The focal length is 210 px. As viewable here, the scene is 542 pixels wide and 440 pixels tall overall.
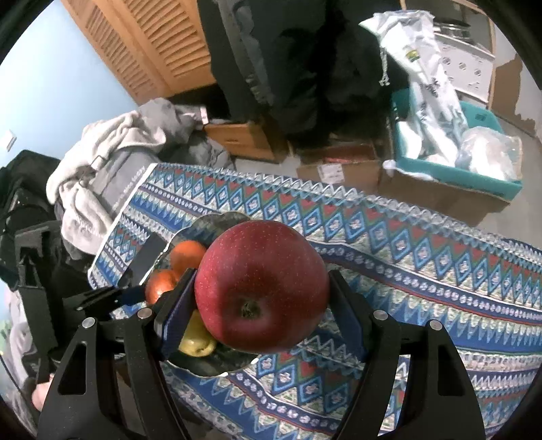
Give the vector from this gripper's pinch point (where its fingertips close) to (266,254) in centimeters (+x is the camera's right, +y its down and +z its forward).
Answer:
(0.1, -2.2, -4.6)

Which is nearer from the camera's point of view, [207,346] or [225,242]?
[225,242]

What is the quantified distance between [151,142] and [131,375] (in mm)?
672

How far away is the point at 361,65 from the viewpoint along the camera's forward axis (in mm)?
330

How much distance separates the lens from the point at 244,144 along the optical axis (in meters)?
0.860

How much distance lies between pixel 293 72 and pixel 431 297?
0.470m

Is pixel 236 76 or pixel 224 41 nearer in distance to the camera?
pixel 224 41

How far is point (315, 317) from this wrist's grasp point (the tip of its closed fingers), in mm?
47

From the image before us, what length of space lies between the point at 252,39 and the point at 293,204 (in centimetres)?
37.5

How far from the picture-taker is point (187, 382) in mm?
225

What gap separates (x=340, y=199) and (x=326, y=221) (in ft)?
0.130

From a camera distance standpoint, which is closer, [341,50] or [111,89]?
[341,50]

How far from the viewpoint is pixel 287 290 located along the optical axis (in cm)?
8.2

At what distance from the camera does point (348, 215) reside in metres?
0.267

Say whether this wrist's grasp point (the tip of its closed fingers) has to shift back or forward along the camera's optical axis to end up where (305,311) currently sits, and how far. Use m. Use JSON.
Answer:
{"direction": "back", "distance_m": 0.045}

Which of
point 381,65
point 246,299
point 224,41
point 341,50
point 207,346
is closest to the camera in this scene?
point 246,299

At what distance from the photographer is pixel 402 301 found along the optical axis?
0.655 ft

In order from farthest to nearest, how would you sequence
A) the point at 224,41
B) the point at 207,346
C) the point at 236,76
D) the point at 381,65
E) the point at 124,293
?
1. the point at 236,76
2. the point at 224,41
3. the point at 381,65
4. the point at 207,346
5. the point at 124,293

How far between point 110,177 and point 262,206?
463 mm

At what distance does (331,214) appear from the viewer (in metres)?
0.290

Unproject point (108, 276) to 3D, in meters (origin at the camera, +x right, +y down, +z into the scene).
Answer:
(-0.387, 0.145, 0.408)

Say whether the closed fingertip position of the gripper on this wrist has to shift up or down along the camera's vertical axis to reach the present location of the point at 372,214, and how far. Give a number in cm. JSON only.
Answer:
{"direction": "up", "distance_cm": 4.2}

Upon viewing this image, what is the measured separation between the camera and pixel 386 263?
0.225 metres

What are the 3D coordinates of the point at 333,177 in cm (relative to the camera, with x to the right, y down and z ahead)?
(22.4, -13.1, 61.8)

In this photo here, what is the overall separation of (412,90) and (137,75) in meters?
1.058

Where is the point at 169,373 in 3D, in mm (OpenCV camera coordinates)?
(-145, 242, 237)

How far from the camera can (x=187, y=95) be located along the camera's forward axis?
820 mm
